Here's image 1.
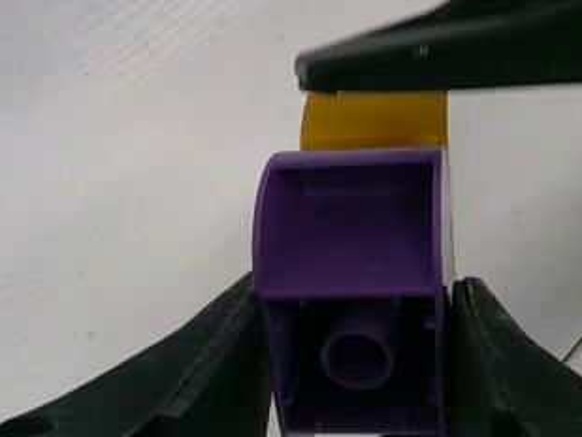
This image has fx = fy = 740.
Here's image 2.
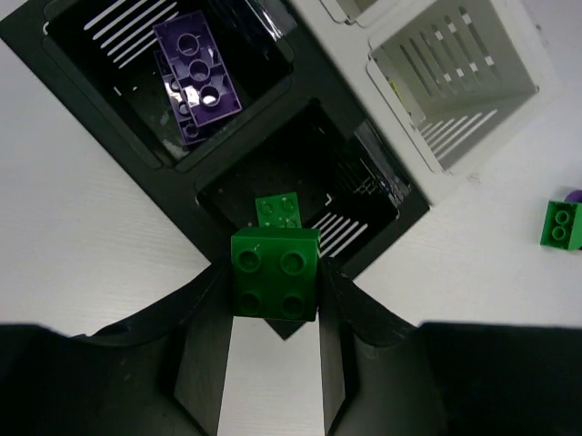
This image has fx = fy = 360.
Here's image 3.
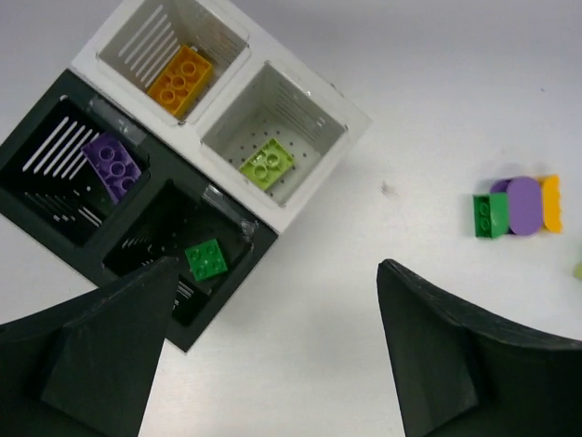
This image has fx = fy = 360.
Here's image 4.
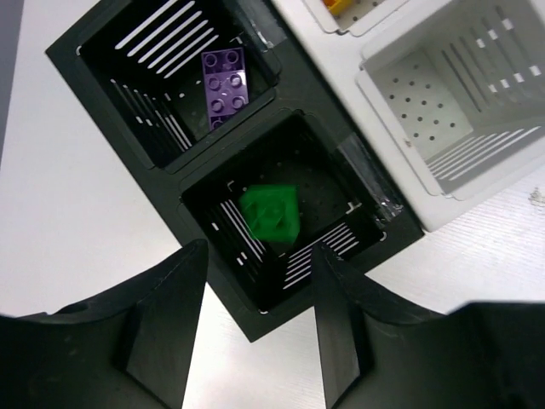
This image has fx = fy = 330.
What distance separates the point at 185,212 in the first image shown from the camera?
About 32.9 cm
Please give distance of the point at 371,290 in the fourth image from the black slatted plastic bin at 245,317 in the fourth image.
About 10.1 cm
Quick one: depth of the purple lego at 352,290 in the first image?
About 12.1 cm
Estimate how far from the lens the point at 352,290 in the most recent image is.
About 8.9 cm
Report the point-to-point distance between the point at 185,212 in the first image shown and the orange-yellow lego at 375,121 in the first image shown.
About 18.6 cm
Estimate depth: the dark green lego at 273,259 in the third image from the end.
About 12.8 cm
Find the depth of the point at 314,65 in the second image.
About 16.9 cm
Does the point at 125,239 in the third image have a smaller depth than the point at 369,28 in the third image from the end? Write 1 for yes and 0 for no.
0
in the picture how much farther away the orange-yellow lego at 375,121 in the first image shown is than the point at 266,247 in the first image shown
About 2.9 cm
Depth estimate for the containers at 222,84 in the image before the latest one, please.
About 25.4 cm
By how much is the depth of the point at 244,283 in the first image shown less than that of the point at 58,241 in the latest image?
18.7 cm
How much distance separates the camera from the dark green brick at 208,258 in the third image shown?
About 33.9 cm
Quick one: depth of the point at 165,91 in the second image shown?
About 25.3 cm
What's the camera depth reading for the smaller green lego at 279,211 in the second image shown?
About 25.9 cm
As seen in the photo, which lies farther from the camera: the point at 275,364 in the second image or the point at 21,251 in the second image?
The point at 275,364 in the second image
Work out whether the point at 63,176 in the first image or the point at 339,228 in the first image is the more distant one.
The point at 63,176 in the first image
